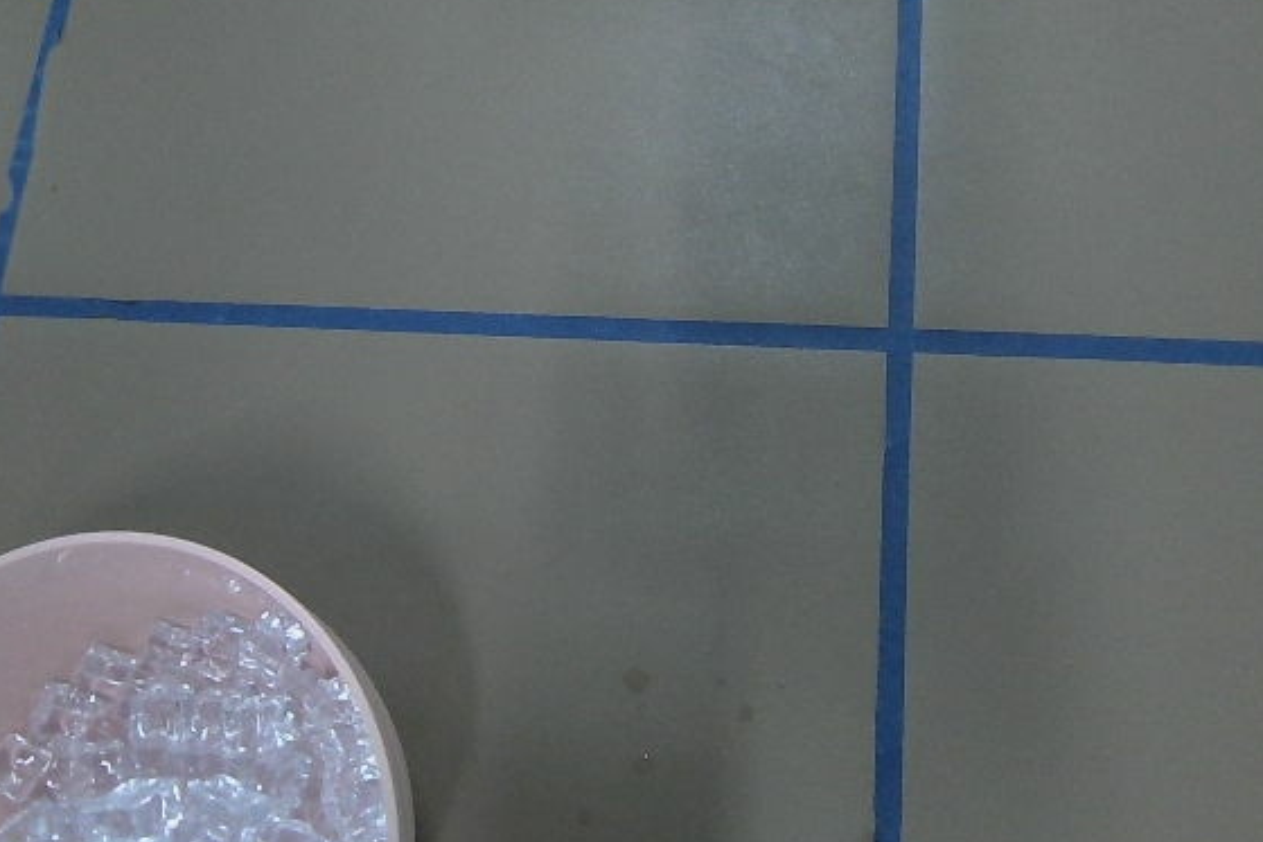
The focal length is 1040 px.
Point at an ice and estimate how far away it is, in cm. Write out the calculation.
Pixel: (16, 768)
Edges: (0, 794), (30, 741)
Apparent size = sqrt((30 - 0)^2 + (794 - 741)^2) = 61 px
Real size ≈ 2.1 cm
Distance from the camera = focal length * real size / apparent size = 1040 * 2.1 / 61 = 35.8 cm
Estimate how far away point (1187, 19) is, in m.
0.444
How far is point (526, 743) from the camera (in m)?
0.400
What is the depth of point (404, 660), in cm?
41.3
